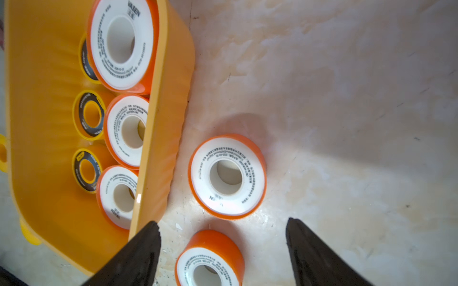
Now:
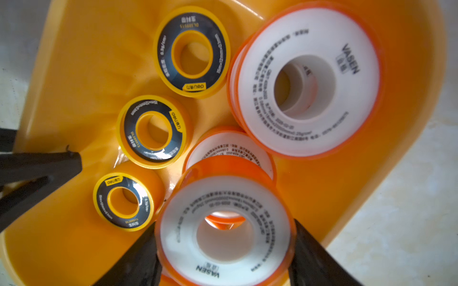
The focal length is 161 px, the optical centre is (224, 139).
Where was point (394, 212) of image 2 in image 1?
[315, 133]
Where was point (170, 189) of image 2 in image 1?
hidden
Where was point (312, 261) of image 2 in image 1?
on the gripper
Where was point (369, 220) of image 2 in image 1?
[291, 149]
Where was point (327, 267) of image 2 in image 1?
on the gripper
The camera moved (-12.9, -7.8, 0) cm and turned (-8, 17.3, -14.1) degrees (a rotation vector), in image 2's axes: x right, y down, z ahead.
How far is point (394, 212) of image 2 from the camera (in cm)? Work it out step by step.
Same point in image 1: (315, 133)
Lens distortion: small
Without the rotation = (315, 133) rotated by (8, -17.3, 14.1) degrees = (261, 127)
Parallax in x = 261 - 394 = -133 px
Pixels from centre = 261 - 224 = 37 px
Depth = (focal length · move right - pixels from centre · move ahead) / parallax = (161 · (-12.9) - 37 · 0) / (-133) = (-2076.9 - 0) / (-133) = -2076.9 / (-133) = 15.6 cm
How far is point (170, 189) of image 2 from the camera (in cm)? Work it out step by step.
Same point in image 1: hidden, so can't triangulate
Depth ≈ 15.6 cm
